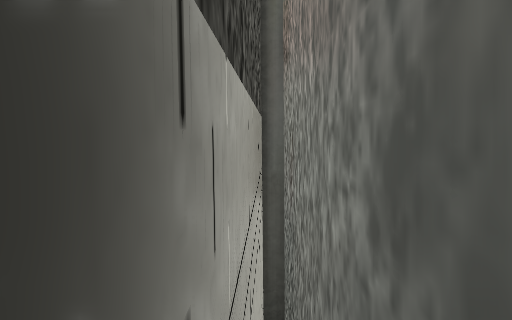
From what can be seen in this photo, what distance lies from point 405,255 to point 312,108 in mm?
498

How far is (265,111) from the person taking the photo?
2105 millimetres

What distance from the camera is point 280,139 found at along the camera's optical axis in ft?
6.933

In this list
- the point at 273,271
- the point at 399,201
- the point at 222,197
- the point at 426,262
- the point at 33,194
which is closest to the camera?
the point at 33,194

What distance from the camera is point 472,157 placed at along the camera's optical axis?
0.487 ft

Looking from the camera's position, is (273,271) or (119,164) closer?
(119,164)

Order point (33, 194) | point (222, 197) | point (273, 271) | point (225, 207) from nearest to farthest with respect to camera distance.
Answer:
1. point (33, 194)
2. point (222, 197)
3. point (225, 207)
4. point (273, 271)

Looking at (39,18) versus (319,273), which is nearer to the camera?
(39,18)

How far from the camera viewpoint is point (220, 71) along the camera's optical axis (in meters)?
0.345

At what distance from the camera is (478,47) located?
14.4 centimetres

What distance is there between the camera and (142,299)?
131mm

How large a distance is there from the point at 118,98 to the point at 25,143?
0.147 feet

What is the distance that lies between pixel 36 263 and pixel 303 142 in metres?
0.833

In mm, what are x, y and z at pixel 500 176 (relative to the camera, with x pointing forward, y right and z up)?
(130, 82, -6)

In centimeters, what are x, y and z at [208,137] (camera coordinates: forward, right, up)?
(27.4, -3.3, 1.6)

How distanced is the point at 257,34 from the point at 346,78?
1162 millimetres

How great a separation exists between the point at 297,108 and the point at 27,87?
1.022 m

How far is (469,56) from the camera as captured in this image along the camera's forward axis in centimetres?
15.0

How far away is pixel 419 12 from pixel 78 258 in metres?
0.193

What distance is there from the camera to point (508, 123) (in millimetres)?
126

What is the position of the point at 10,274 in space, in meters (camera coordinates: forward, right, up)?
(0.064, -0.041, -0.019)

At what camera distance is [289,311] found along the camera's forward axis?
162.6 cm

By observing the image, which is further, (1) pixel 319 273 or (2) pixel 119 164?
(1) pixel 319 273
